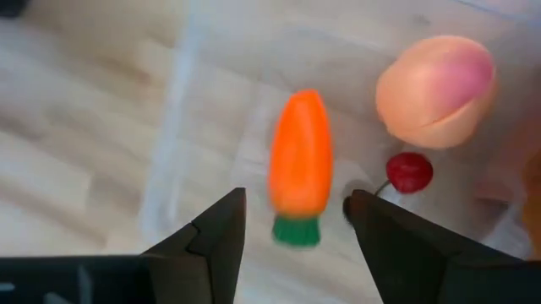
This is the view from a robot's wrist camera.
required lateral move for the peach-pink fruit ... Right.
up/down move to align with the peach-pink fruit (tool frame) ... Up: 39 millimetres.
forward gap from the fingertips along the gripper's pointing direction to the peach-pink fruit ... 34 millimetres.
